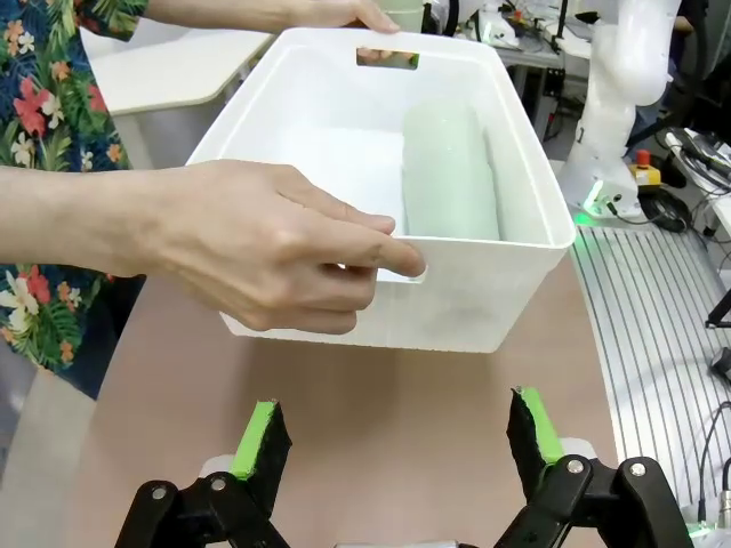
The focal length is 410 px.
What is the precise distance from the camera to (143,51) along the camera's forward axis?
1.249 metres

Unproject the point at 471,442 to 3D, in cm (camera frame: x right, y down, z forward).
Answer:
(10.0, 15.0, 40.0)

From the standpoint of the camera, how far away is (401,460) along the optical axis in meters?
0.388

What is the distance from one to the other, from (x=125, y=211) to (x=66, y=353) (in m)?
0.457

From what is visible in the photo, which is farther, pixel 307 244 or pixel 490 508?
pixel 490 508

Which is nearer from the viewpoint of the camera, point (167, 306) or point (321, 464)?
point (321, 464)

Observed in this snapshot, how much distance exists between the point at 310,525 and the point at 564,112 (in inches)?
130.24

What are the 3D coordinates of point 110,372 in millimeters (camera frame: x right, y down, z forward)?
(-330, 94, 438)

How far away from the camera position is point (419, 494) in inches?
14.43

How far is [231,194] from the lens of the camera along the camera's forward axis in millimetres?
187

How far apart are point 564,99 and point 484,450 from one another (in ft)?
11.293

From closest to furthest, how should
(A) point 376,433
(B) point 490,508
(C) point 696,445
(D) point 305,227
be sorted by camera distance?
(D) point 305,227, (B) point 490,508, (A) point 376,433, (C) point 696,445

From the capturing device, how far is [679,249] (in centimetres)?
77.5

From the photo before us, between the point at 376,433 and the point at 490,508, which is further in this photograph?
the point at 376,433

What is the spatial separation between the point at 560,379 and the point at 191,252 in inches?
16.31

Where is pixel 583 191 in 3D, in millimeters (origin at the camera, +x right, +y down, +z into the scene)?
(454, -231, 802)

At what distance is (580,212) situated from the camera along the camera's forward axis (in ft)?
2.723

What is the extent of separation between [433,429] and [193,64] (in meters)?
1.275

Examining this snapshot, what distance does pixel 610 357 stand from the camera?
613 millimetres

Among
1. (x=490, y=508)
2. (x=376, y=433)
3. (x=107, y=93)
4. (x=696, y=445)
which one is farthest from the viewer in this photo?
(x=107, y=93)

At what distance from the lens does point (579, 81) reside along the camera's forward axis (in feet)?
10.366

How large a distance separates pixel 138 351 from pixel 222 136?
11.90 inches

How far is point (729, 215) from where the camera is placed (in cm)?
70.9
